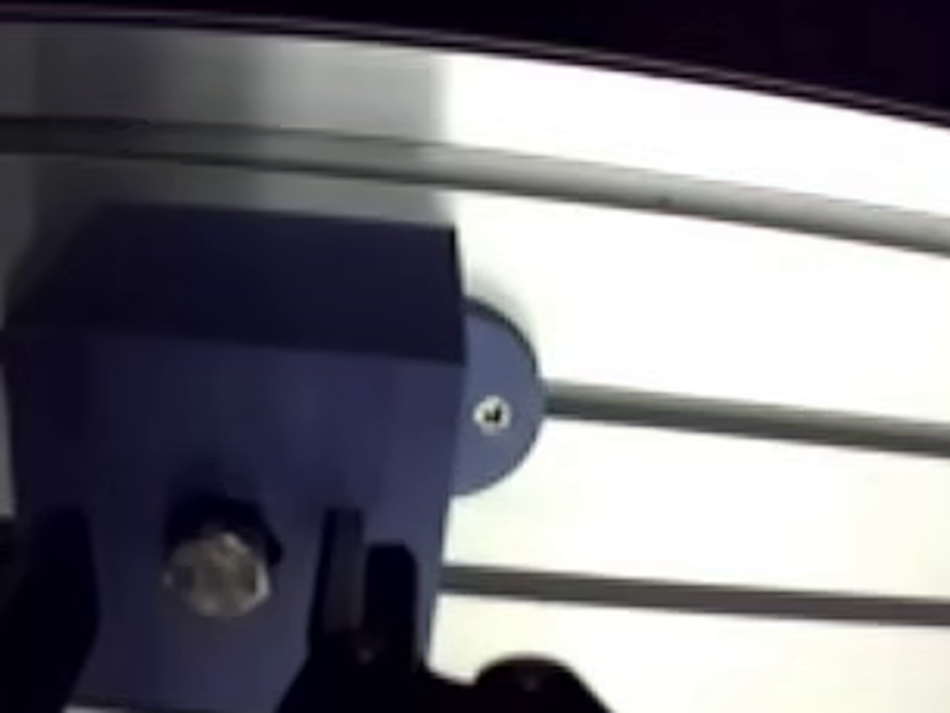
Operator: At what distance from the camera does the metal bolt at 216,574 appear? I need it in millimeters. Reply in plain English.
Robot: Seen from the camera, the metal bolt at 216,574 lies at a depth of 188 millimeters.
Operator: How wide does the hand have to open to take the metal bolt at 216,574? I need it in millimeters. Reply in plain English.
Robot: Measured across, the metal bolt at 216,574 comes to 16 millimeters.
